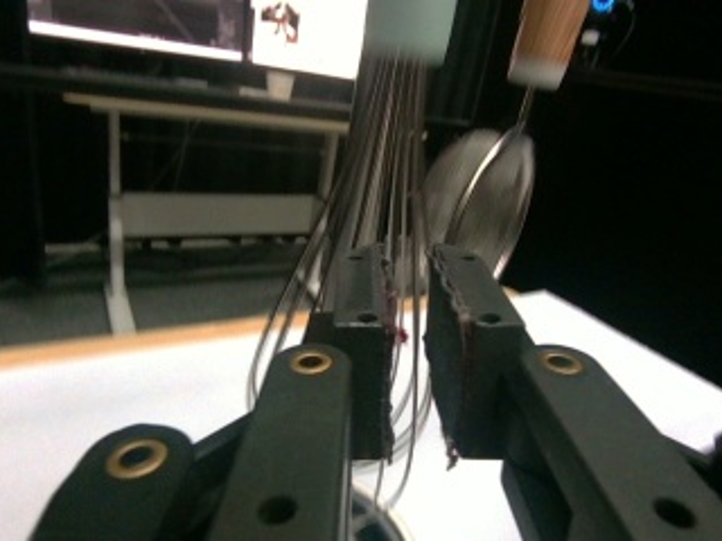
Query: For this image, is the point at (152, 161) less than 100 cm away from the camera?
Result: No
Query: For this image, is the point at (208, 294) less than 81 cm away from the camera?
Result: No
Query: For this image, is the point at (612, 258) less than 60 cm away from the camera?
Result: No
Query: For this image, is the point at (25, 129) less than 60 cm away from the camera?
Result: No
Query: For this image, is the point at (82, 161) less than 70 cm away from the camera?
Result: No
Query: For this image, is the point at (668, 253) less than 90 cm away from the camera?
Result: No
